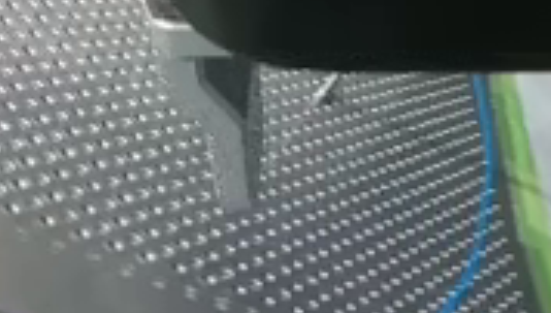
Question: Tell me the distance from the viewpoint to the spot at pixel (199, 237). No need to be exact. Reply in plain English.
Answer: About 59 centimetres.

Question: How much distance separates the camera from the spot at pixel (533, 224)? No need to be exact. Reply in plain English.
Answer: I'd estimate 82 centimetres.

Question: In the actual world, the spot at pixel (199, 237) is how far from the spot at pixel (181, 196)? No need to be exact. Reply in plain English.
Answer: Looks like 3 centimetres.

